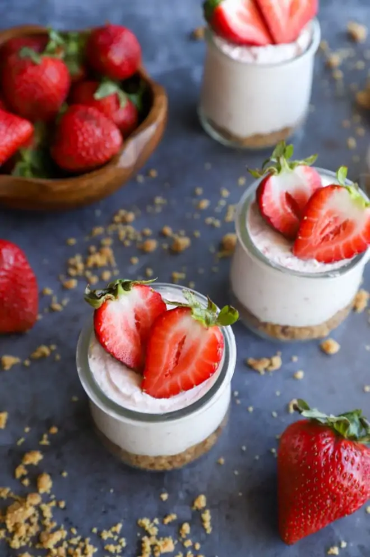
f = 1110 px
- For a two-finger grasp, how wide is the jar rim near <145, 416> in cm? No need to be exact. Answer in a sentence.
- The breadth of the jar rim near <145, 416> is about 7 centimetres.
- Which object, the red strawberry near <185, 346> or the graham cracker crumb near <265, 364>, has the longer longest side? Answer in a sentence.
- In actual size, the bigger of the graham cracker crumb near <265, 364> and the red strawberry near <185, 346> is the red strawberry.
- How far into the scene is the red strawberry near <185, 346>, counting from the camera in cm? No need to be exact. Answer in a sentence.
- The z-distance from the camera to the red strawberry near <185, 346> is 48 centimetres.
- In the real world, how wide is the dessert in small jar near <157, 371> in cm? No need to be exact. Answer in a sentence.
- The dessert in small jar near <157, 371> is roughly 7 centimetres across.
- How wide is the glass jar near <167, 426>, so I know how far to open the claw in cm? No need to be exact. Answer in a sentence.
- The true width of the glass jar near <167, 426> is 6 centimetres.
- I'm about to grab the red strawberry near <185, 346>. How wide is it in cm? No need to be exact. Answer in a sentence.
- The width across the red strawberry near <185, 346> works out to 3 centimetres.
